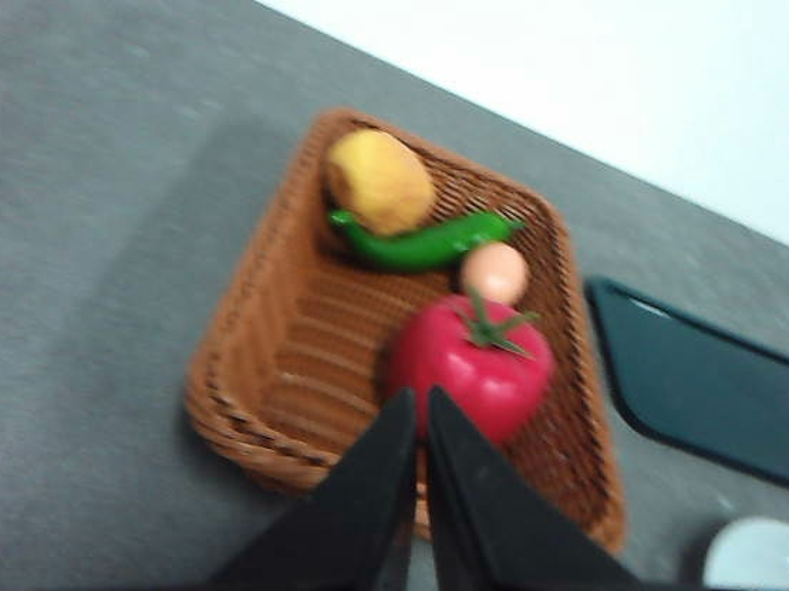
Input: My fingers vs the glossy red tomato: how far apart, left to right, in centimetres?
Output: 2.0 centimetres right
Input: Gripper tips nearest to the brown wicker basket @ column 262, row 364 or the green pepper?
Output: the brown wicker basket
Input: right shift needed to reach the small peach ball? Answer yes or no.
Output: yes
